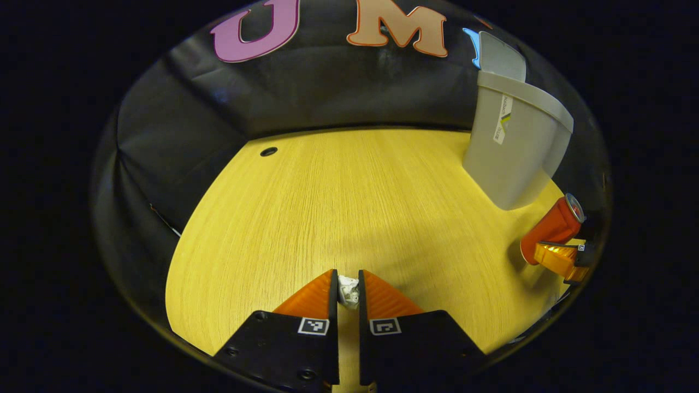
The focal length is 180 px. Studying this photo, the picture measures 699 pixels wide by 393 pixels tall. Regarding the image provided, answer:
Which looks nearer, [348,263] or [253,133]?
[348,263]

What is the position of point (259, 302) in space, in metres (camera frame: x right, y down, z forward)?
(-0.110, 0.141, 0.156)

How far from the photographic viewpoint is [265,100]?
1.172ft

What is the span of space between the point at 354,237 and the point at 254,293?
6.24 inches

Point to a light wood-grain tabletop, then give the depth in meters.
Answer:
(327, 207), 0.263 meters

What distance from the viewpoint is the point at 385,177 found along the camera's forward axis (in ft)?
1.013

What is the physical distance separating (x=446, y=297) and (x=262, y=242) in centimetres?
25.3

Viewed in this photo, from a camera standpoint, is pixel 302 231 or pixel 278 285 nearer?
pixel 278 285

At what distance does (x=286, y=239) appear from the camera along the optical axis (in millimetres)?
225

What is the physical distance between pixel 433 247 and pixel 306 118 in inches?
18.45

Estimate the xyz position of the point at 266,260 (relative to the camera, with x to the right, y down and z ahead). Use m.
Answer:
(-0.111, 0.090, 0.201)

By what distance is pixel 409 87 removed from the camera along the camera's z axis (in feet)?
1.190

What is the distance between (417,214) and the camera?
0.792 feet

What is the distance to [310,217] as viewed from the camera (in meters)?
0.252

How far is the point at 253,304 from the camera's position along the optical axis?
15.3cm

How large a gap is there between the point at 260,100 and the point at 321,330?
530mm

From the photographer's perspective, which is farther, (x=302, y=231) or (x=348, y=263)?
(x=302, y=231)

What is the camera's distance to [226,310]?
0.139 meters
